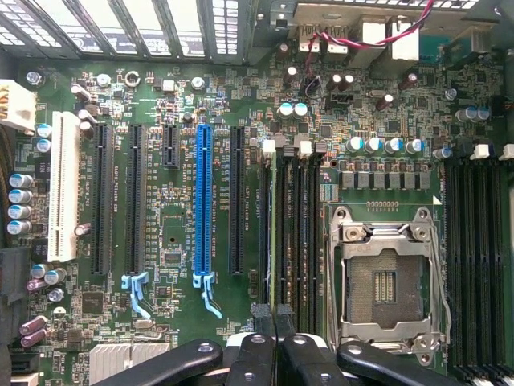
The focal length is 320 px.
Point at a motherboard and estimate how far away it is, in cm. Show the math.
Position in the image: (202, 193)
Edge pixels: (18, 218), (507, 204)
Size in pixels = √((507 - 18)² + (218 - 204)²) = 489 px
Physical size ≈ 31.6 cm
Distance from the camera = focal length × physical size / size in pixels = 320 × 31.6 / 489 = 20.7 cm
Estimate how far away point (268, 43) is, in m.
0.203
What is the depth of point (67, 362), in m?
0.189
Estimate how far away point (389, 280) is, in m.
0.205
